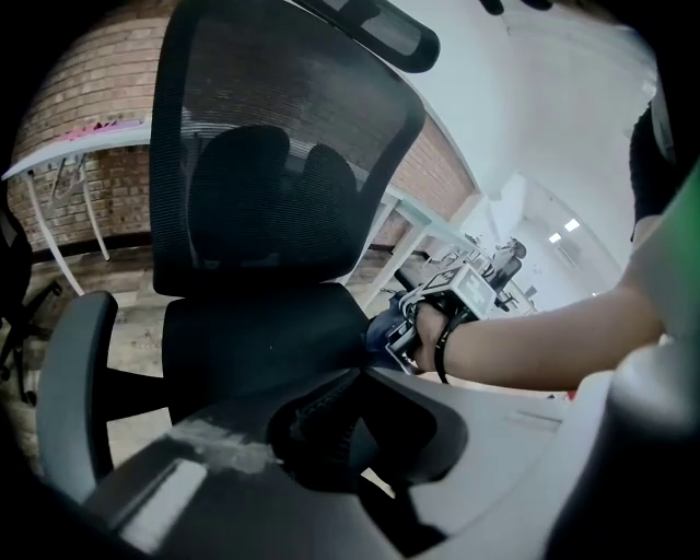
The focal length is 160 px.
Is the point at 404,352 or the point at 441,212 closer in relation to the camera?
the point at 404,352

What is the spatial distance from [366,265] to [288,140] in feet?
4.696

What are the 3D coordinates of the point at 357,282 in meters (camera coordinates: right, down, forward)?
(0.010, -0.051, 1.347)

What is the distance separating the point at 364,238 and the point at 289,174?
0.238 m

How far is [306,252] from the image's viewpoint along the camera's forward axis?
347 millimetres

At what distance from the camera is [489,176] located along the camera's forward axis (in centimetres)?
155.7

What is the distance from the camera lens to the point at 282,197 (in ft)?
0.805

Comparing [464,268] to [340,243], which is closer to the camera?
[464,268]

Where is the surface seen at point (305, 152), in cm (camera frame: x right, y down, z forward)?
(-8.3, -22.5, 22.0)

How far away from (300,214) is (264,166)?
104 millimetres

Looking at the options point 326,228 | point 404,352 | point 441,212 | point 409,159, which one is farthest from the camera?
point 441,212

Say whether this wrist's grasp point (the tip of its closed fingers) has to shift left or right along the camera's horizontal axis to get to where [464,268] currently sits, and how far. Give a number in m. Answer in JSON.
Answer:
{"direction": "right", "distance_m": 0.130}

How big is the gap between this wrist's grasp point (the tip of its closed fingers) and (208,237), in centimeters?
29.6

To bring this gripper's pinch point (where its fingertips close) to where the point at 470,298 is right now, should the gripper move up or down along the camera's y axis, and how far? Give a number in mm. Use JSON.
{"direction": "up", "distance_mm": 43}

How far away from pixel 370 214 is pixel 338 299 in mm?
243

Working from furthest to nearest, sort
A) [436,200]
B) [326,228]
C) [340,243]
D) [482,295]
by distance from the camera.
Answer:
[436,200] > [340,243] > [326,228] > [482,295]

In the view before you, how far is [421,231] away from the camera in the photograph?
67.8cm

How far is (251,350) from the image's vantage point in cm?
27.2

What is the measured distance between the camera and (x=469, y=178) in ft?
5.383

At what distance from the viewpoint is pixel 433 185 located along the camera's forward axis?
150.4 centimetres

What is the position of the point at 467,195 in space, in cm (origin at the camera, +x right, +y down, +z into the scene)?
(161.3, -136.1, 193.0)

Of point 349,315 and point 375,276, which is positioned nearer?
point 349,315

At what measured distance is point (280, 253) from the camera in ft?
1.024

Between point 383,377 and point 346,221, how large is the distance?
0.332m

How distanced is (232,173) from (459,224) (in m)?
2.742

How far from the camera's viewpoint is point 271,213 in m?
0.251

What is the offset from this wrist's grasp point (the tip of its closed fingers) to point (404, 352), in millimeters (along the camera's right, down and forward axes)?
(59, 35, 105)
